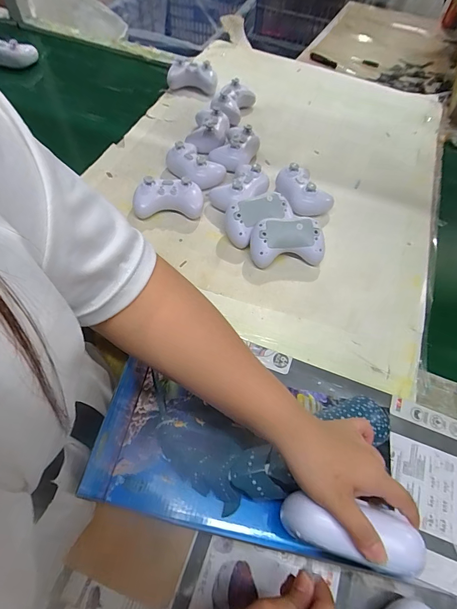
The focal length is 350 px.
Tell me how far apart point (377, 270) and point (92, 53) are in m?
0.953

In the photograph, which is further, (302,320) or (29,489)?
(302,320)

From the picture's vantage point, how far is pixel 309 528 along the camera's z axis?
271 millimetres

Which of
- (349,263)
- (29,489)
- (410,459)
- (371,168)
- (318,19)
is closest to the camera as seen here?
(29,489)

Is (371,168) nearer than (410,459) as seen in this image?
No

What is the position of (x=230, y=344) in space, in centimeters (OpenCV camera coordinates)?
(0.2, 3.1, 27.0)

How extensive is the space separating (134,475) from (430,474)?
13.03 inches

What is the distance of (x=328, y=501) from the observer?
0.259m

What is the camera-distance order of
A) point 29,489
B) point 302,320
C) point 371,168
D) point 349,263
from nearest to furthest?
point 29,489
point 302,320
point 349,263
point 371,168

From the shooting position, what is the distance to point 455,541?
366 millimetres

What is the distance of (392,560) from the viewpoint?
257 millimetres

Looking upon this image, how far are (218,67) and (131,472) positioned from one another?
3.649ft

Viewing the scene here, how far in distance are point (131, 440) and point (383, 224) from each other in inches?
21.45

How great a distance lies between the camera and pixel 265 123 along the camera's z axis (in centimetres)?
81.1

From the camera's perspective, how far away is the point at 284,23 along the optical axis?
1943mm

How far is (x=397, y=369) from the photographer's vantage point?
1.486ft

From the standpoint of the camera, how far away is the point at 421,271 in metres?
0.551

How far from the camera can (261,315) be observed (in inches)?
19.16

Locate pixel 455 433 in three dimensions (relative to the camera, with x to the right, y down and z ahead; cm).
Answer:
(27.6, 15.7, 42.2)

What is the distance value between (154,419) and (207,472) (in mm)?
83

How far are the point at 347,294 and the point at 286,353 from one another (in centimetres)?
14.5

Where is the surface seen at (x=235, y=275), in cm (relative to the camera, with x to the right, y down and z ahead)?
(1.0, -4.4, 52.7)

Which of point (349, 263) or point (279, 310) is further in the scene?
point (349, 263)
